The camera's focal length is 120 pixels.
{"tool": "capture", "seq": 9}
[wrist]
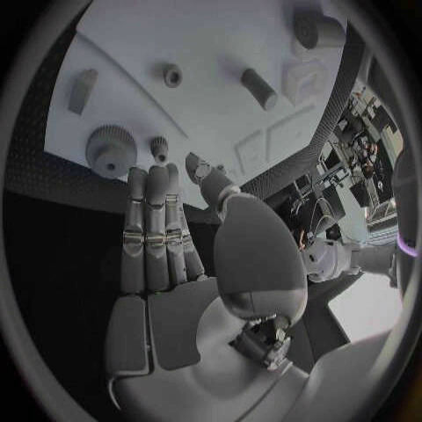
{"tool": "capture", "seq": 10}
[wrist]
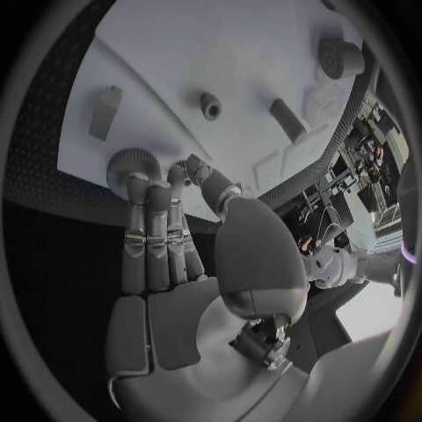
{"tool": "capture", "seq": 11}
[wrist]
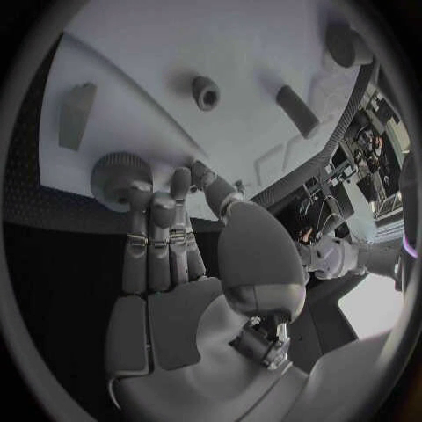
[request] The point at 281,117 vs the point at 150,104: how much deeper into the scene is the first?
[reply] 0.039 metres
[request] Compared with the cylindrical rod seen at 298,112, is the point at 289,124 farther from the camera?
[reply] yes
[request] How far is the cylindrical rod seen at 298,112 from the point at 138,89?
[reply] 0.106 metres
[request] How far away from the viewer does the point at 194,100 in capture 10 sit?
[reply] 0.069 metres
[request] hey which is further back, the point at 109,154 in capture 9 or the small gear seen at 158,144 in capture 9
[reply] the small gear seen at 158,144 in capture 9
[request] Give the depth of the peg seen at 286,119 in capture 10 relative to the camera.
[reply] 0.077 metres
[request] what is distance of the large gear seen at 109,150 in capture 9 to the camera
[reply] 0.086 metres
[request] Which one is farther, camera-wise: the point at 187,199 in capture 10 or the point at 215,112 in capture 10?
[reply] the point at 187,199 in capture 10
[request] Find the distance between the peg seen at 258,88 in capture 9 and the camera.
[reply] 0.072 metres
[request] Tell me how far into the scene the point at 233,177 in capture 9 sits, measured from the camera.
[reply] 0.274 metres
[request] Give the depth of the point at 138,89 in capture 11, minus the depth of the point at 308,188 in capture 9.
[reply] -0.881 metres
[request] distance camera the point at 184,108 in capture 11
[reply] 0.062 metres
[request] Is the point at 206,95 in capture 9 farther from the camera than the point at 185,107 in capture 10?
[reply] yes
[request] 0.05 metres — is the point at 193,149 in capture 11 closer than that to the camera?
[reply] no
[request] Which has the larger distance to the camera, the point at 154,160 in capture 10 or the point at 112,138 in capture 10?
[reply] the point at 154,160 in capture 10
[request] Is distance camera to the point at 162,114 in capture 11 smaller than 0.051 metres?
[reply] no
